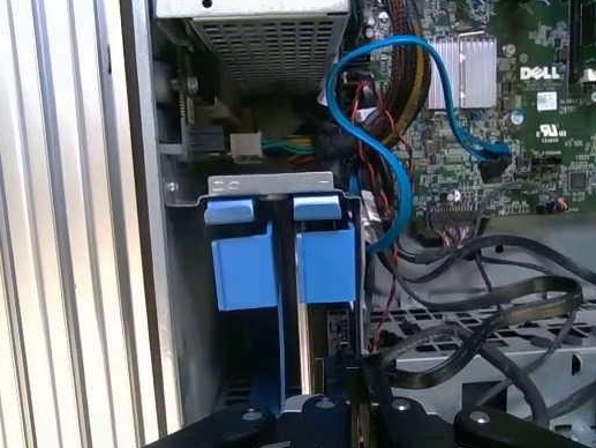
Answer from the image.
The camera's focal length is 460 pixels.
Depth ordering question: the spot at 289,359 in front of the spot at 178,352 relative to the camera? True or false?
false

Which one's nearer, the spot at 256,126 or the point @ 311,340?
the point @ 311,340

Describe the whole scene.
This is a view from above into an open desktop computer, with a green circuit board at the upper right and a metal bay holding blue plastic parts near the middle. A bright blue cable and several black cables run through the case. A ribbed, light-coloured surface fills the left side, and the dark gripper reaches in from the bottom.

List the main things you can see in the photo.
Circuit board, heatsink, blue cable, black cables, blue plastic tabs, metal case, gripper

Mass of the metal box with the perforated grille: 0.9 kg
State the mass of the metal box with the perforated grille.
0.9 kg

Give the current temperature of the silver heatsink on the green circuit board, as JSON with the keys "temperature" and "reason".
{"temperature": null, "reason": "A photo can't show how hot or cold the heatsink is."}

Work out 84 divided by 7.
12

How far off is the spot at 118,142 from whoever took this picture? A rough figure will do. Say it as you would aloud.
three hundred eleven millimetres

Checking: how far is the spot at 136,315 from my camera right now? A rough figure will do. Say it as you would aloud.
three hundred twenty millimetres

